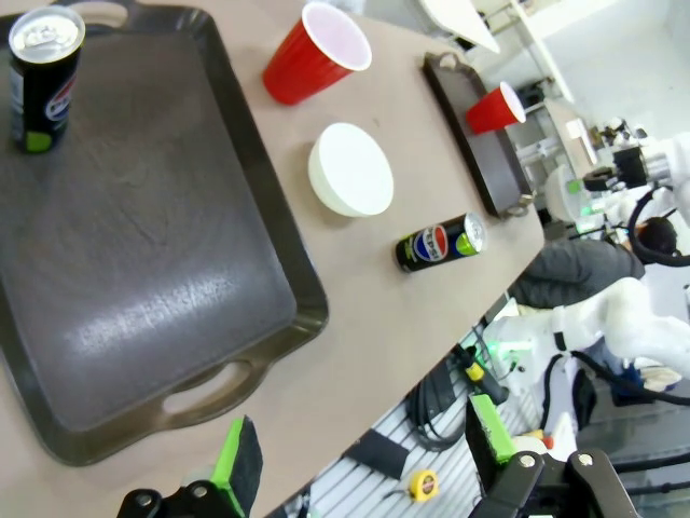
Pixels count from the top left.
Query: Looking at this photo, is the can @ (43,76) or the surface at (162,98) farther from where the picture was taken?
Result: The surface at (162,98)
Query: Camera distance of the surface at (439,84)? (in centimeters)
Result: 70.8 cm
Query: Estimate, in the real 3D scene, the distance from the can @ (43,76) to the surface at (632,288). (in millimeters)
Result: 1007 mm
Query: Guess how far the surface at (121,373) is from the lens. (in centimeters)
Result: 26.0 cm
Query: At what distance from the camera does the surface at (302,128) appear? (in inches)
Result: 17.9 in
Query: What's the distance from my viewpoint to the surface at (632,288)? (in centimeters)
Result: 70.0 cm
